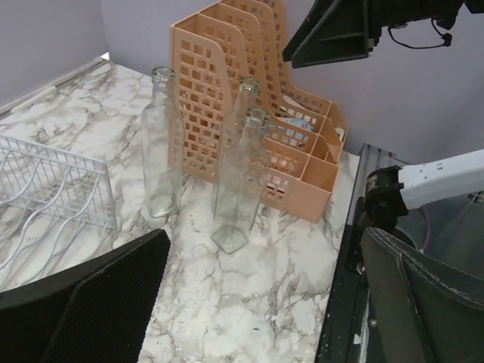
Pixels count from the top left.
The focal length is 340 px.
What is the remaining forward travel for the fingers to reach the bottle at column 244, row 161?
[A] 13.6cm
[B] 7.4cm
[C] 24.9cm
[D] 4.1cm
C
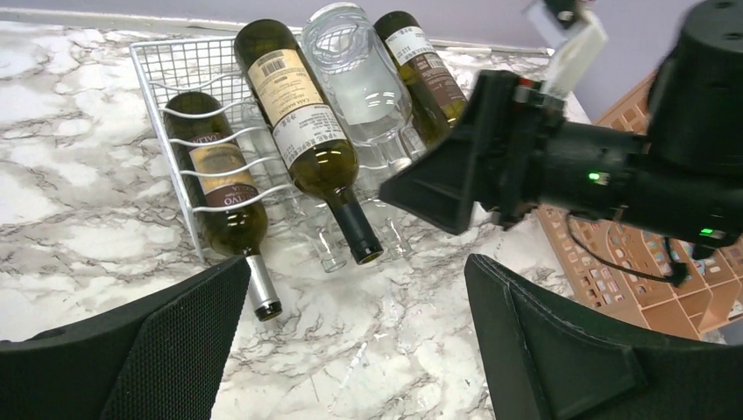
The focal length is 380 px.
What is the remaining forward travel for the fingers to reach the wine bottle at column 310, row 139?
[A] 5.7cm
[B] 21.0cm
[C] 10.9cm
B
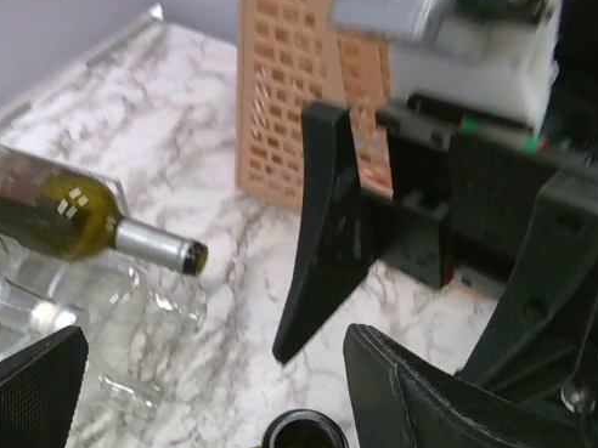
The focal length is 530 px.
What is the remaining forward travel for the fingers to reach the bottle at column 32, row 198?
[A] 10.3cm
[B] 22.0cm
B
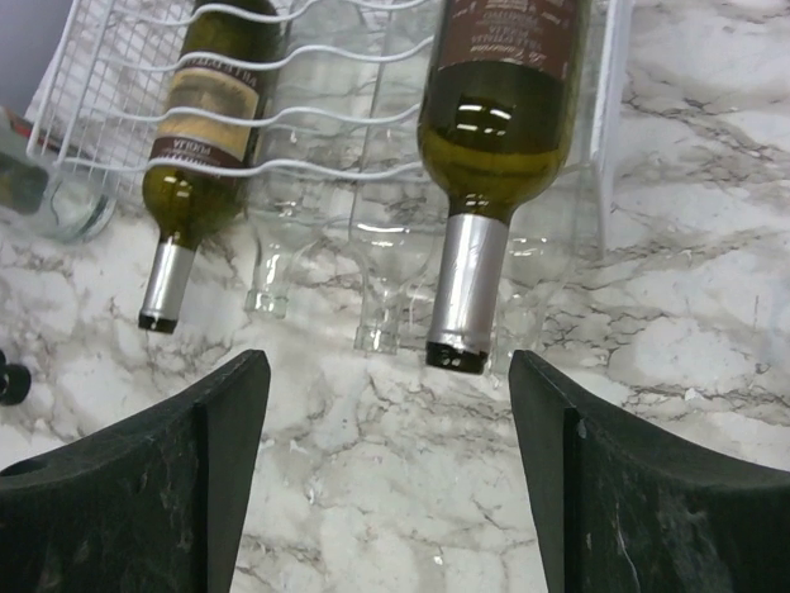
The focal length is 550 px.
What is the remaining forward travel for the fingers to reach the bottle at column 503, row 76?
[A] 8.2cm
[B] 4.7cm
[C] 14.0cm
C
